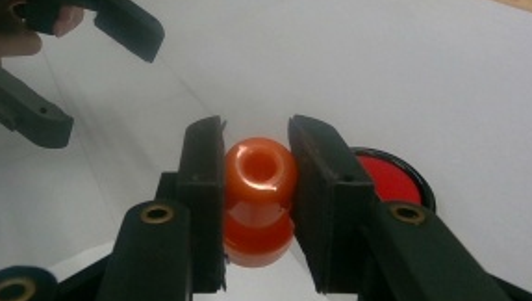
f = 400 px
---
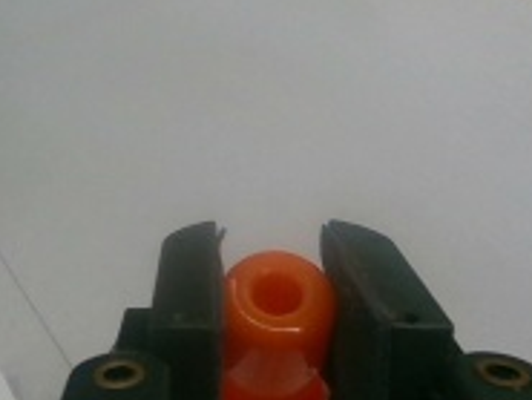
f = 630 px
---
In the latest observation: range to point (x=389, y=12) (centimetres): 33.8
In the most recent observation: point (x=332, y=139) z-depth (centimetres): 25.7
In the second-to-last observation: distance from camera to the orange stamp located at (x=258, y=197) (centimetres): 8.7
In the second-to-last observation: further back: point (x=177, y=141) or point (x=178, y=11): point (x=178, y=11)
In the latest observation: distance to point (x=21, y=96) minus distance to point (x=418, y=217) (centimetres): 6.9
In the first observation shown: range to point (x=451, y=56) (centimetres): 33.3
